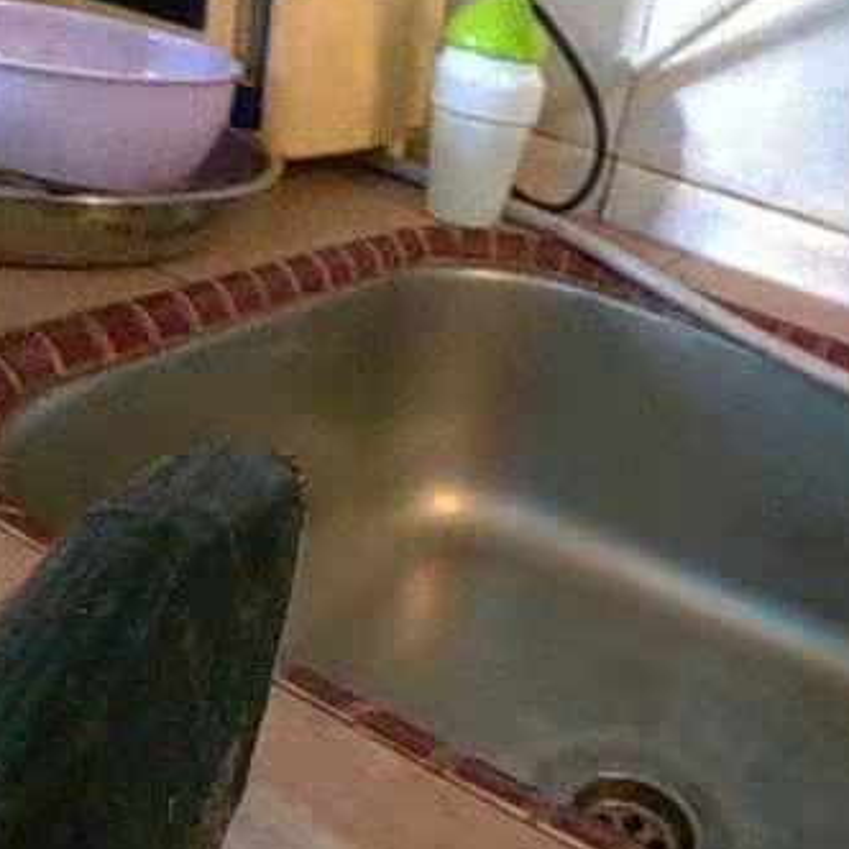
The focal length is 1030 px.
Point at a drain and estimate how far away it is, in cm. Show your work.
Pixel: (627, 804)
Edges: (592, 783), (695, 845)
Span in pixels = √((695 − 592)² + (845 − 783)²) = 120 px
True span ≈ 4.7 cm
Depth = focal length × true span / span in pixels = 1030 × 4.7 / 120 = 40.3 cm
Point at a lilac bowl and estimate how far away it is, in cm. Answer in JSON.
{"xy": [65, 95], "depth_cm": 33.8}
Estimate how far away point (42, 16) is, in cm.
43.4
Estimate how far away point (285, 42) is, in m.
0.448
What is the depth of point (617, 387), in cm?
50.0
